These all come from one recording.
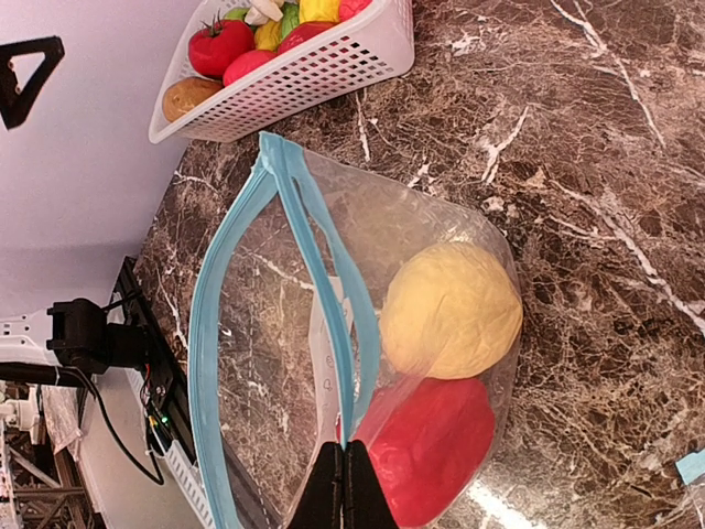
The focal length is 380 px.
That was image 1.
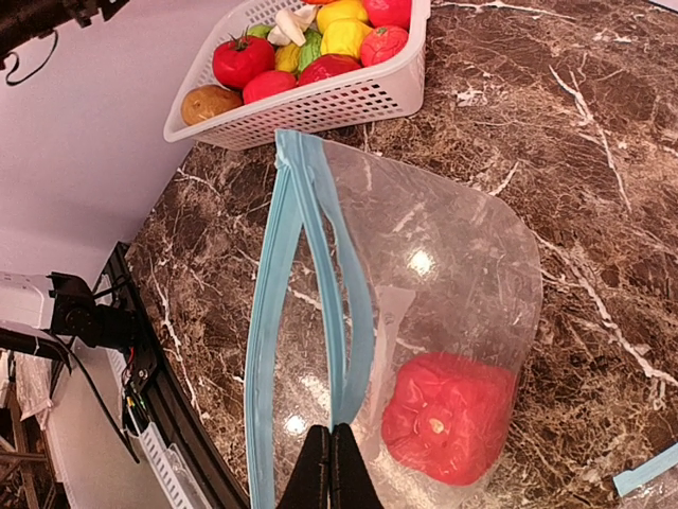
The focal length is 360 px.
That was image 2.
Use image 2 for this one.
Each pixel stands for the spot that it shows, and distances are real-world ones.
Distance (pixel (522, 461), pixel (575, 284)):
0.14m.
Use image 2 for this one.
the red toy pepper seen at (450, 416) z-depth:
0.17m.
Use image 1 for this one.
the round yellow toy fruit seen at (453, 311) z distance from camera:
0.18m.
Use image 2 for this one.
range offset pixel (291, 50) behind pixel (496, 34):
0.10m.
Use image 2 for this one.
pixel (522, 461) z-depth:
0.21m.
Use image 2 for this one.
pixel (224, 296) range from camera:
0.41m.
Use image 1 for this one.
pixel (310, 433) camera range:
0.30m.
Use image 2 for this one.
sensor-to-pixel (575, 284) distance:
0.23m.
